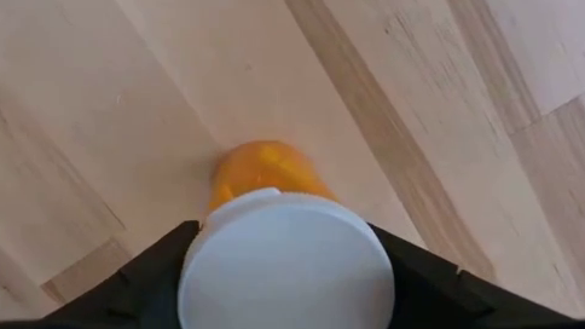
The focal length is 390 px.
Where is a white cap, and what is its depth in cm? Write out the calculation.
Position in the image: (288, 283)
Endpoints: (180, 287), (393, 287)
Size in the image = 393 - 180 = 213 px
Actual size: about 4.3 cm
Distance = focal length * actual size / size in the image = 390 * 4.3 / 213 = 7.9 cm
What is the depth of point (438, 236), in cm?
14.9
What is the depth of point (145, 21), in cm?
12.3
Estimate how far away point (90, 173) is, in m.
0.137
